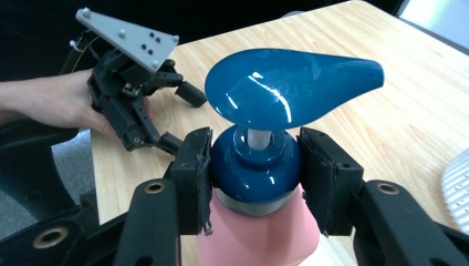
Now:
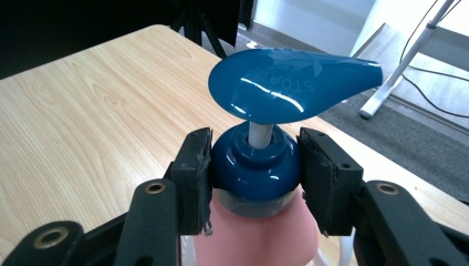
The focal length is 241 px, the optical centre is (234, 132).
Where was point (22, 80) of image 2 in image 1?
[256, 31]
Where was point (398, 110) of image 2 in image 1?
out of view
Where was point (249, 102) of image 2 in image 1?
moved
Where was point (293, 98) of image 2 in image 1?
moved
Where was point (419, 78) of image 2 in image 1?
out of view
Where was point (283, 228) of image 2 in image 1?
moved
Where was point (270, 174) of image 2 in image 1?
moved
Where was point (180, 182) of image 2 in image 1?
on the gripper
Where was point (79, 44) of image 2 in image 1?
[235, 20]
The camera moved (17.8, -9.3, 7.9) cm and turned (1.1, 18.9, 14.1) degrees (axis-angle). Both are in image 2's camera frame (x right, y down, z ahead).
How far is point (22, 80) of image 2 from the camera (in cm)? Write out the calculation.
Same point in image 1: (256, 31)
Lens distortion: small
Corrected for the turn = (256, 31) rotated by (-1.1, -18.9, -14.1) degrees = (150, 40)
Disparity in x = 150 − 22 = 128 px
Pixels from centre = 150 − 234 = -84 px
Depth = (focal length × move right − pixels from centre × move ahead) ÷ disparity = (241 × 17.8 − (-84) × 7.9) ÷ 128 = (4289.8 − (-663.6)) ÷ 128 = 4953.4 ÷ 128 = 38.7 cm
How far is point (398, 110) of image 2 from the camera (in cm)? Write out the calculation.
Same point in image 1: out of view, so can't triangulate
Depth ≈ 131.2 cm
